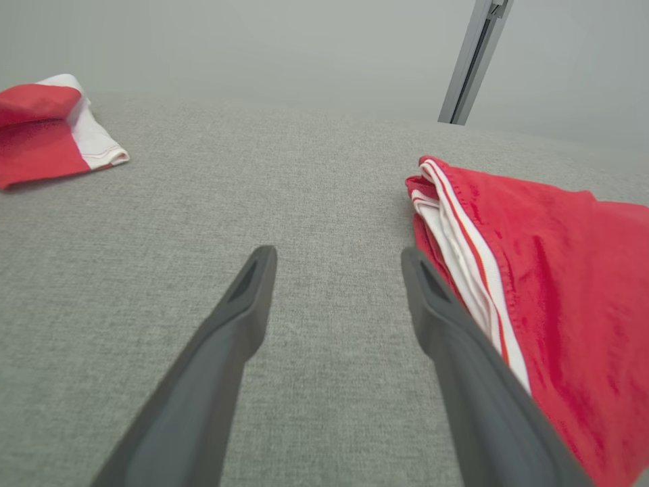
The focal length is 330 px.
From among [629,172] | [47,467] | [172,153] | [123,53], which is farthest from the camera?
[123,53]

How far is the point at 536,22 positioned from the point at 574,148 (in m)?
0.390

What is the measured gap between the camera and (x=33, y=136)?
0.244 m

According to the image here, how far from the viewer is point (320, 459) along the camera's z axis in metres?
0.128

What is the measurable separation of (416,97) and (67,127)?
0.597 metres

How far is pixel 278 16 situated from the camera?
0.590 metres

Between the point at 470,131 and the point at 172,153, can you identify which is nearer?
the point at 172,153

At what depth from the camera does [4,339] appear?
151 millimetres

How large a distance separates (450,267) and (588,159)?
28.3 centimetres

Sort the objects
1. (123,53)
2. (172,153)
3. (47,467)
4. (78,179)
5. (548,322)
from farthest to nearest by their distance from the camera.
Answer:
1. (123,53)
2. (172,153)
3. (78,179)
4. (548,322)
5. (47,467)

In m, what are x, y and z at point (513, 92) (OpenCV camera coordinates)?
(0.395, -0.317, 0.652)

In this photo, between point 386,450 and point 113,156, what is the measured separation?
0.258 metres

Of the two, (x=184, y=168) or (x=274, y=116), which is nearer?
(x=184, y=168)

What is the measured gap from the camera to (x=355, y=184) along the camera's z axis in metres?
0.257

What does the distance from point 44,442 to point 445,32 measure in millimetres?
731

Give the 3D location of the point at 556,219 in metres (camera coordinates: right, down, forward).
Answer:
(0.142, -0.015, 0.191)

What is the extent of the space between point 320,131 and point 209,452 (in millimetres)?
305

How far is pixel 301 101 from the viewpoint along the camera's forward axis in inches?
27.17

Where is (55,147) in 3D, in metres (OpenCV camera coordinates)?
(-0.192, -0.069, 0.244)

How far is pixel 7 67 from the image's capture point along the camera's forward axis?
695 millimetres

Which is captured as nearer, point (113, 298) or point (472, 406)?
point (472, 406)

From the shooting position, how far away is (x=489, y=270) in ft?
0.547

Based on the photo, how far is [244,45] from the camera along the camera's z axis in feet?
2.061
